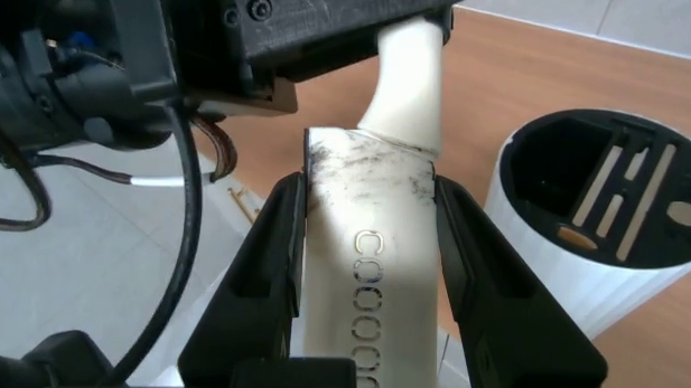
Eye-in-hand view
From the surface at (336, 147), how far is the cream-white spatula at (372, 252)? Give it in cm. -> Roughly 4.9 centimetres.
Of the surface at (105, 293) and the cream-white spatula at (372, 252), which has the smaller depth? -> The nearer one is the cream-white spatula at (372, 252).
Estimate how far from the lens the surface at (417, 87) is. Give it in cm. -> Maybe 15.7 centimetres.
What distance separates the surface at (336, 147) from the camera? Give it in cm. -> I'd estimate 15.6 centimetres.
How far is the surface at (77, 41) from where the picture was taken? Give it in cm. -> The surface at (77, 41) sits about 15.6 centimetres away.
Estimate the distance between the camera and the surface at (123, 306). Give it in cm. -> Around 111.4 centimetres.
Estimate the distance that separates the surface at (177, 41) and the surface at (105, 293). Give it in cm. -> 117.5 centimetres
